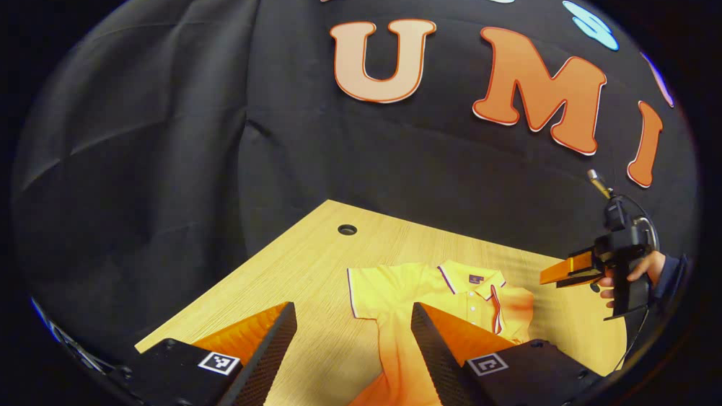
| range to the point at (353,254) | 56.7 centimeters |
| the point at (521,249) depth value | 60.6 centimeters |
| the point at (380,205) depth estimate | 74.8 centimeters |
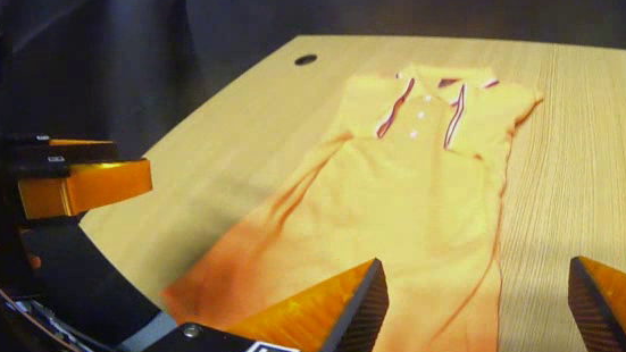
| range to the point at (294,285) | 32.7 centimeters |
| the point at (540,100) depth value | 42.6 centimeters |
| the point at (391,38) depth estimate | 77.0 centimeters |
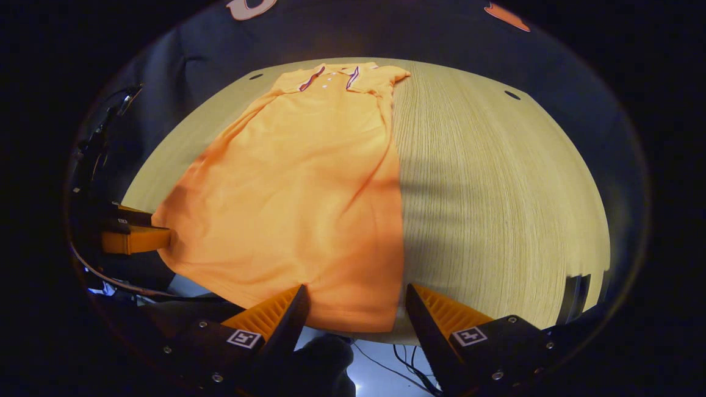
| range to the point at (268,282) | 13.0 centimeters |
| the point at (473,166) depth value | 18.6 centimeters |
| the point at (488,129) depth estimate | 22.7 centimeters |
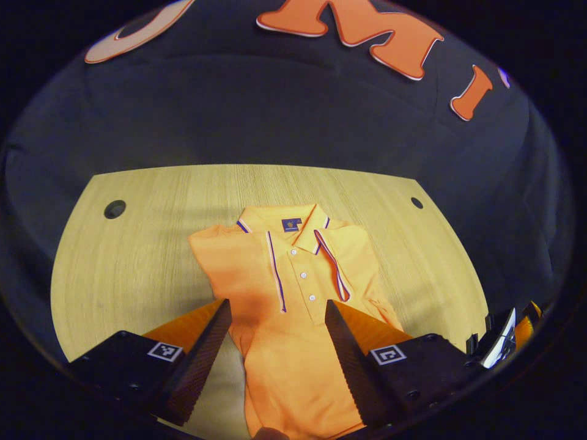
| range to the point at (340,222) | 42.2 centimeters |
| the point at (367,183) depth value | 57.4 centimeters |
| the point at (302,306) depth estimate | 27.2 centimeters |
